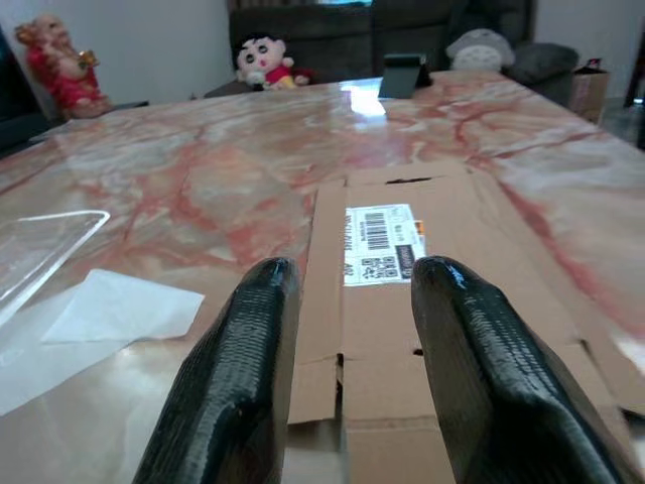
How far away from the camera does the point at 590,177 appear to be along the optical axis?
342 millimetres

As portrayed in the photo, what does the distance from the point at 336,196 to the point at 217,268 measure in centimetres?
11.7

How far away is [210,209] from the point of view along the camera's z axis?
38.3 cm

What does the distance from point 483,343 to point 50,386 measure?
231mm

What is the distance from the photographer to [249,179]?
43.6cm

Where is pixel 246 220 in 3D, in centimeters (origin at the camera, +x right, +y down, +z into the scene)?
(-6.7, -1.8, 35.1)

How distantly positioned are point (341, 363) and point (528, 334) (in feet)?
0.454

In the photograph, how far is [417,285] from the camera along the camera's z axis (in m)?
0.100

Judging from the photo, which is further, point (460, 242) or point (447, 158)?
point (447, 158)

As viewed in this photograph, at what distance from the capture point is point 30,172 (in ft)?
1.901

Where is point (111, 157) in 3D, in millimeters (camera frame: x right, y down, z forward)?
(-307, -120, 590)

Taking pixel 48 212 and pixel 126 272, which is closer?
pixel 126 272

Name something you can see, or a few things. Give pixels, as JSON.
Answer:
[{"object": "cardboard", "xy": [402, 293]}]

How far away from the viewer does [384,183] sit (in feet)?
1.143

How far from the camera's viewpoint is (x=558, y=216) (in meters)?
0.295

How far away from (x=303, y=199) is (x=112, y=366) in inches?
8.20

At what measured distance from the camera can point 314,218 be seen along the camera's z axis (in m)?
0.326

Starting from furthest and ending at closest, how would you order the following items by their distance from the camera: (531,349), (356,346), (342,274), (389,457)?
(342,274)
(356,346)
(389,457)
(531,349)
